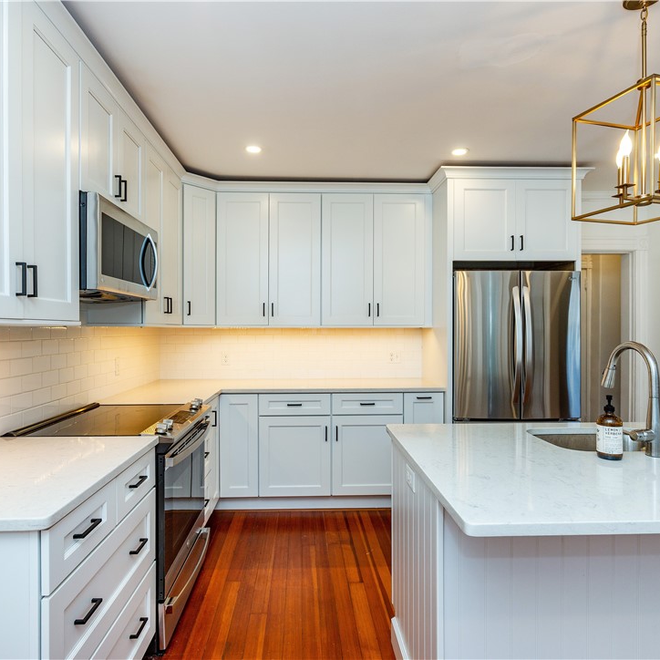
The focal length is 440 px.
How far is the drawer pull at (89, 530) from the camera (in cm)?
124.4
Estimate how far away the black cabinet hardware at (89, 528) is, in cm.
124.4
